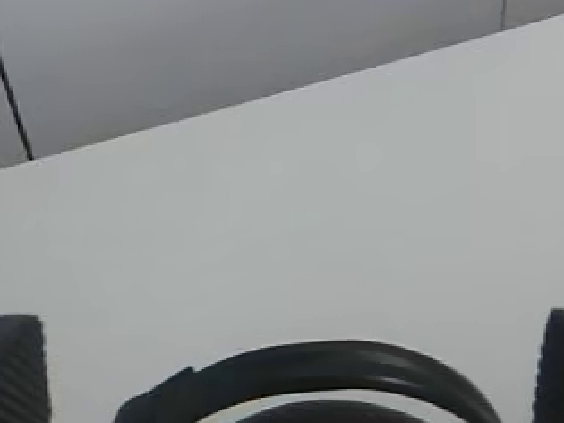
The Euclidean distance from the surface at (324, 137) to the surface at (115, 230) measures 13 cm.
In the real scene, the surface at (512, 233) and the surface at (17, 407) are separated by 35 cm, point to point.
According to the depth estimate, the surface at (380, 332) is 39 cm from the camera.
